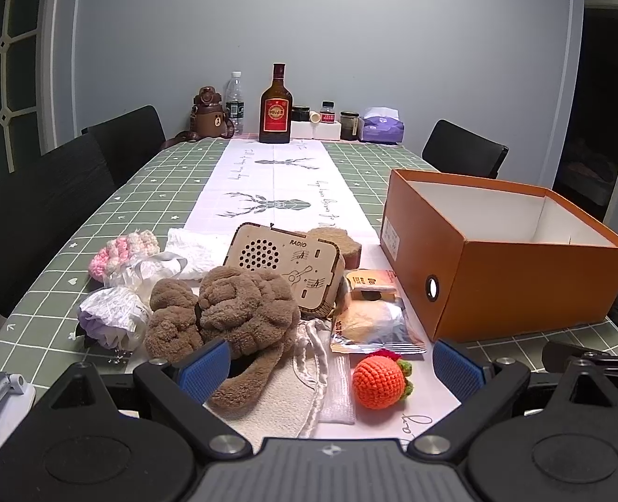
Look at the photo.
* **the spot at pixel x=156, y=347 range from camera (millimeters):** 233
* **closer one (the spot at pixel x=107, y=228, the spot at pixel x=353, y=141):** spot at pixel x=107, y=228
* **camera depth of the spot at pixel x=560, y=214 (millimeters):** 457
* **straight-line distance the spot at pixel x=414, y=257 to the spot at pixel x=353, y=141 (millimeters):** 907
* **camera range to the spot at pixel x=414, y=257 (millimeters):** 378
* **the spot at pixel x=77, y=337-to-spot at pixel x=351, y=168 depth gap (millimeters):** 571
